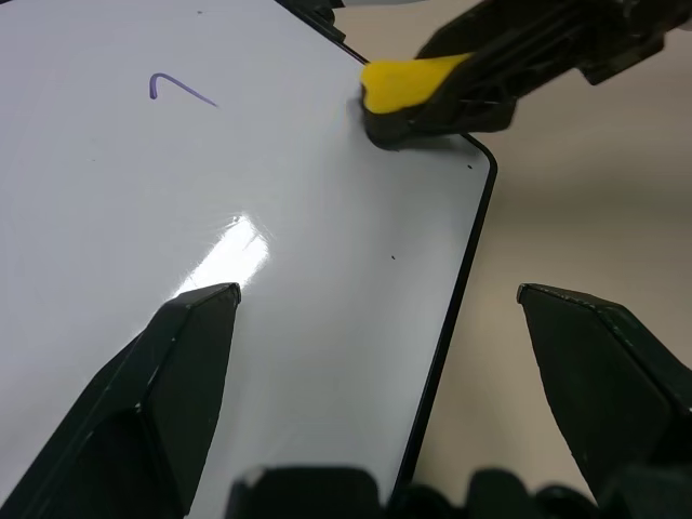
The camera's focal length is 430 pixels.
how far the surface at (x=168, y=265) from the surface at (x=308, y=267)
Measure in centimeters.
The distance is about 4.3 centimeters.
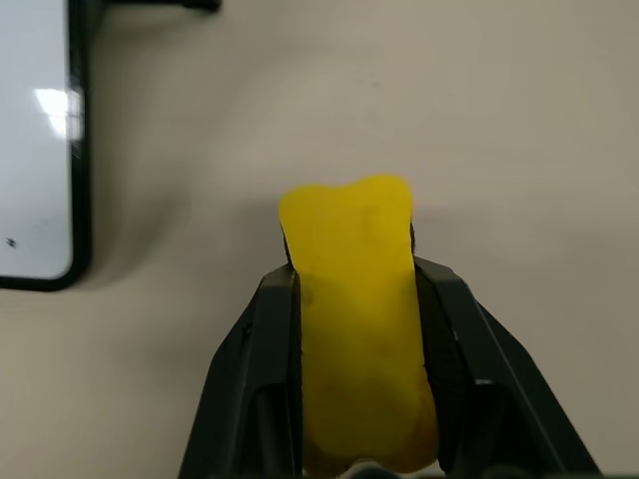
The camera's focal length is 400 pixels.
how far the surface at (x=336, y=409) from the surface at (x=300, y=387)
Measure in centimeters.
The distance is about 1.2 centimeters.
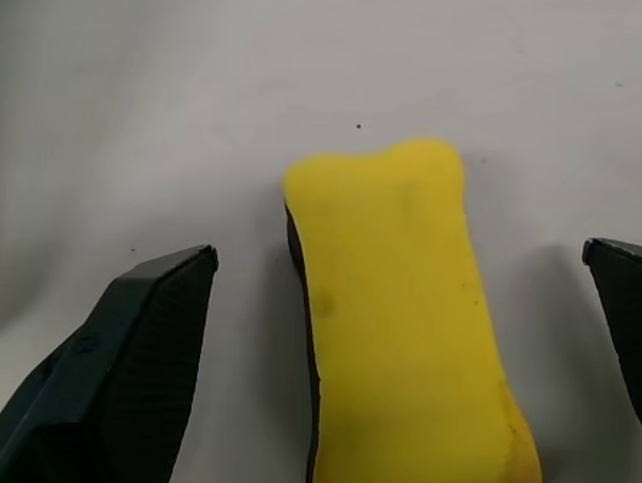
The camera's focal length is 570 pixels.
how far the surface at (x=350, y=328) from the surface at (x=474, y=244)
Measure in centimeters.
The distance is about 3.7 centimeters.
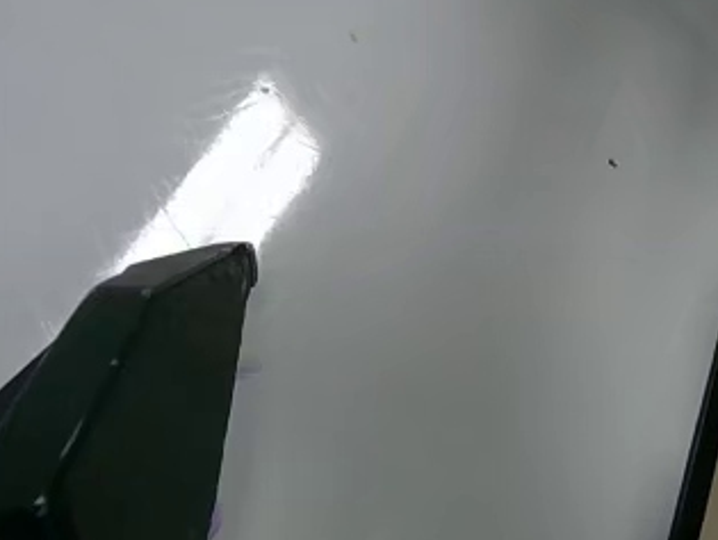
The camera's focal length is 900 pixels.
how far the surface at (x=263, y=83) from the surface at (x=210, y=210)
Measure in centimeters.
The distance is about 2.4 centimeters.
